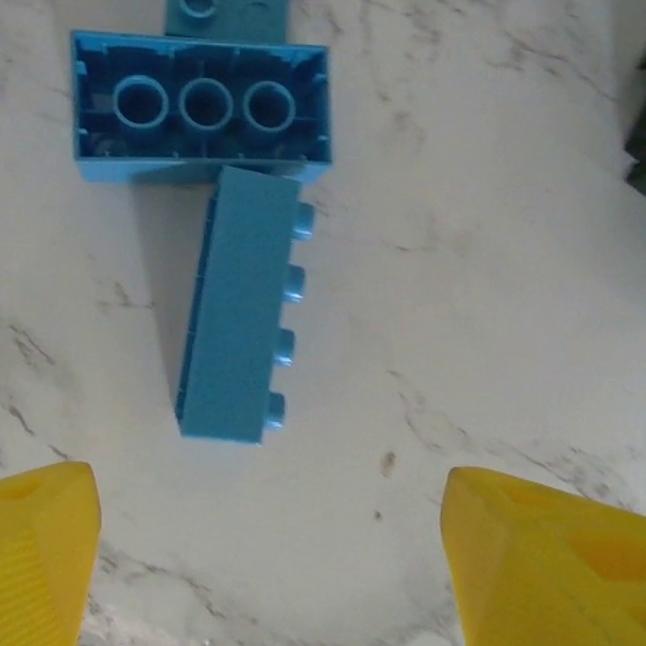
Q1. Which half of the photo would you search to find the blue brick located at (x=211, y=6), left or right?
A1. Left

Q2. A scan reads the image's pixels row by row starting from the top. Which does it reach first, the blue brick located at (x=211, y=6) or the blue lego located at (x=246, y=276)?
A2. The blue brick

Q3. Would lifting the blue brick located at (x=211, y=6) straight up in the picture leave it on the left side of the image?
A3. Yes

